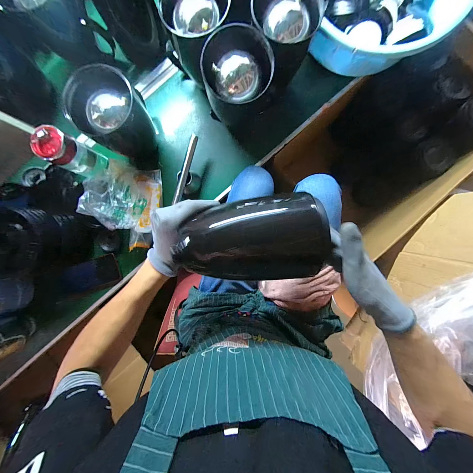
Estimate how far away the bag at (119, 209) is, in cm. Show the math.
Opposite edges: (150, 171), (130, 250)
Physical size ≈ 19.2 cm
Size in pixels = √((150 − 130)² + (250 − 171)²) = 81 px
Focal length ≈ 210 px
Depth = focal length × physical size / size in pixels = 210 × 19.2 / 81 = 49.8 cm
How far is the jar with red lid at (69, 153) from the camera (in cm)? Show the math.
Opposite edges: (33, 131), (103, 172)
Physical size ≈ 17.7 cm
Size in pixels = √((103 − 33)² + (172 − 131)²) = 81 px
Depth = focal length × physical size / size in pixels = 210 × 17.7 / 81 = 45.9 cm
